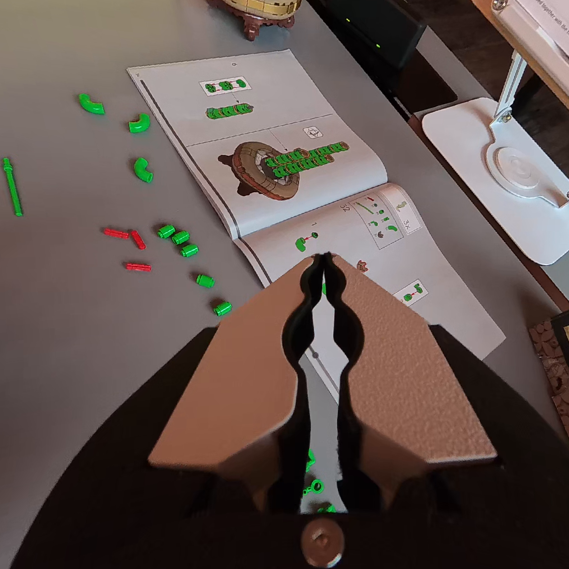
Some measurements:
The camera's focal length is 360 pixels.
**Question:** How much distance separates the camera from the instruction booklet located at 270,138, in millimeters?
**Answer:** Its depth is about 353 millimeters.

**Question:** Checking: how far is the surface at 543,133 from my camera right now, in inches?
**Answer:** Approximately 69.9 inches.

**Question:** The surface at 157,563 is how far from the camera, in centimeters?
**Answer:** I'd say 5.0 centimeters.

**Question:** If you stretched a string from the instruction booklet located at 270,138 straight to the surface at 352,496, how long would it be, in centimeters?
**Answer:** I'd say 30.8 centimeters.

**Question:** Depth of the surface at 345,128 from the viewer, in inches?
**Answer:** That's 15.0 inches.

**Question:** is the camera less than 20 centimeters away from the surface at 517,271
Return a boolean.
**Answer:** false

